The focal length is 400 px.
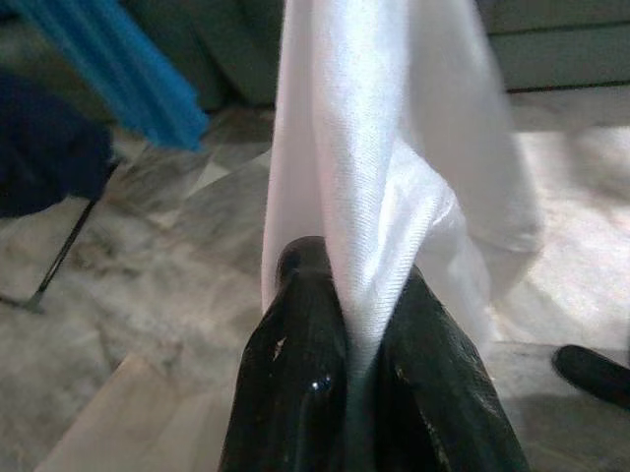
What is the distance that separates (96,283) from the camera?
1.064m

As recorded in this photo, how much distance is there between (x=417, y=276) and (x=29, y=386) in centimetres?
118.3

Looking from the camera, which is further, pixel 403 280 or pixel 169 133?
pixel 169 133

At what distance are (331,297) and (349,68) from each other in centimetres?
4.1

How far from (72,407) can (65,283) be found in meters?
0.355

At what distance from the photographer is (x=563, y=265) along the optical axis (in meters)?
0.819

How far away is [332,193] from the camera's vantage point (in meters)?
0.068

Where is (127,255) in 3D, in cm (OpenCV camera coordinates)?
(-52.0, 5.4, 108.8)

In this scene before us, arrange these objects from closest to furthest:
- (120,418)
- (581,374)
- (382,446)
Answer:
1. (382,446)
2. (581,374)
3. (120,418)

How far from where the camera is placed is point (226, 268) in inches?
38.44

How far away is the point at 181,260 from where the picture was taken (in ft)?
3.373

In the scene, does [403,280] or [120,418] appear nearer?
[403,280]

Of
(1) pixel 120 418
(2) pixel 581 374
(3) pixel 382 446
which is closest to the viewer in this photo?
(3) pixel 382 446

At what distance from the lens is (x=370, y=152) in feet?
0.222

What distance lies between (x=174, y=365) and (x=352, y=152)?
933 millimetres

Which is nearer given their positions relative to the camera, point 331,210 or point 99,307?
point 331,210

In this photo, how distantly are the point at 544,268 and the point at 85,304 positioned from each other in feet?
3.616

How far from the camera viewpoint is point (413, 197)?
7.5 centimetres

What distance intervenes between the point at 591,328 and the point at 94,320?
1103 mm

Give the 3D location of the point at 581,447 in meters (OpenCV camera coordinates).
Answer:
(0.421, 0.341, 0.637)

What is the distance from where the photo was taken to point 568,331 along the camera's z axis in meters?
0.746

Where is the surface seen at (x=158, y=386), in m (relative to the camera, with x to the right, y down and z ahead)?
(-0.348, 0.333, 0.872)

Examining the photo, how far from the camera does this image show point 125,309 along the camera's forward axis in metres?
0.993
